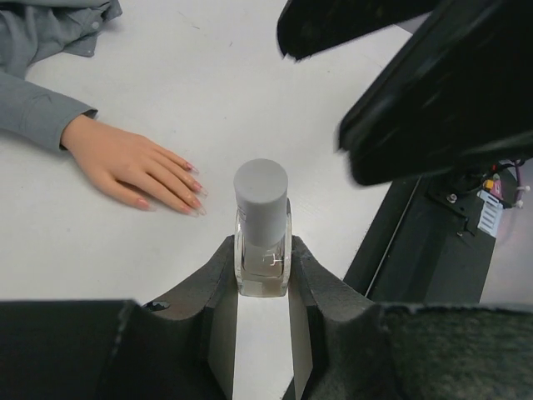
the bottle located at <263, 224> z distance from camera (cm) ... 9.7
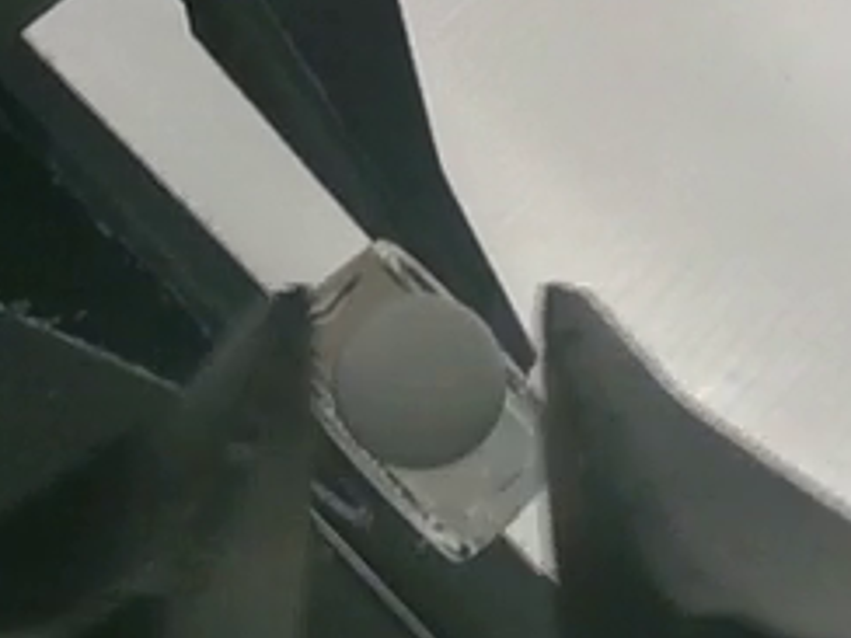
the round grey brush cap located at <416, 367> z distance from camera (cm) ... 15.5
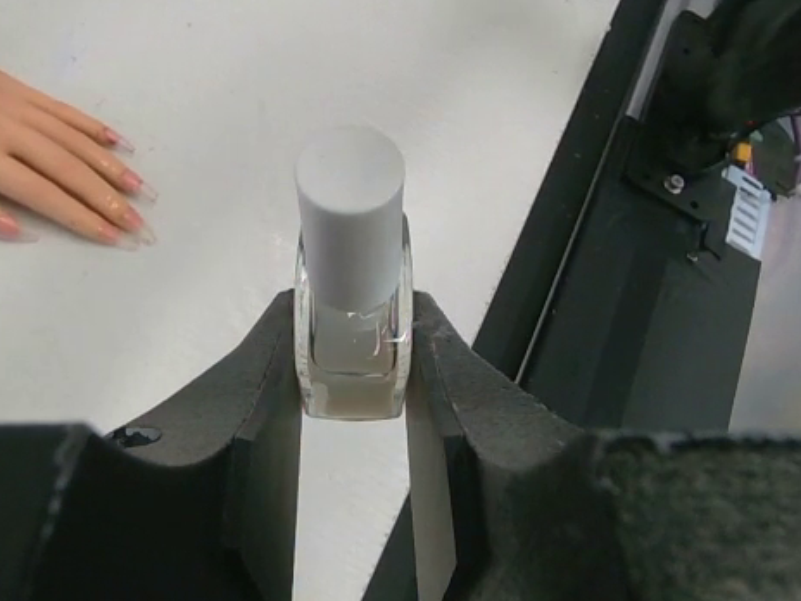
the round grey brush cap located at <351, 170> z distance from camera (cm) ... 9.3
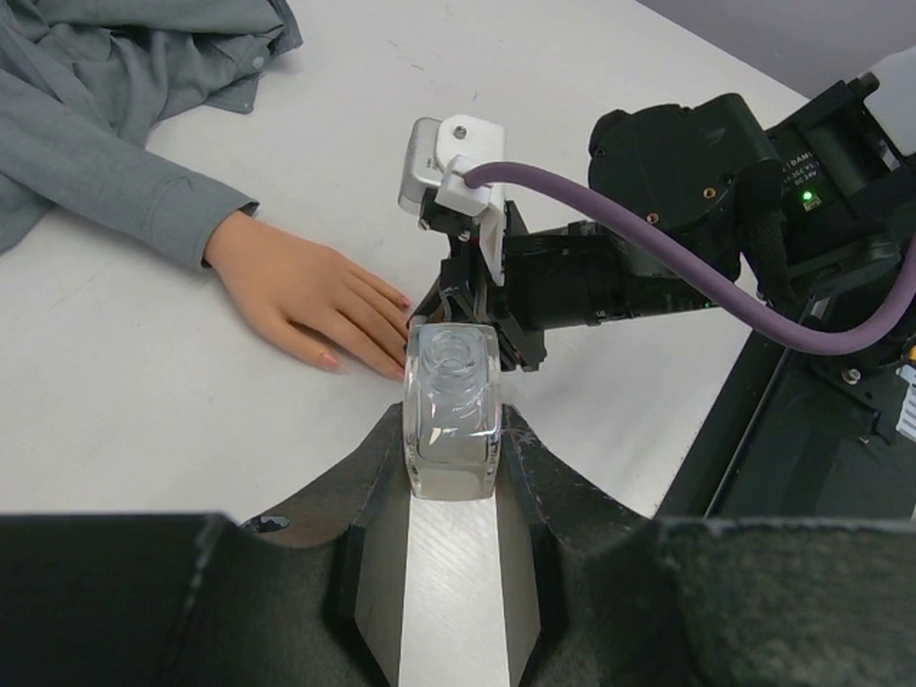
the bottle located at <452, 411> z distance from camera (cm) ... 12.1
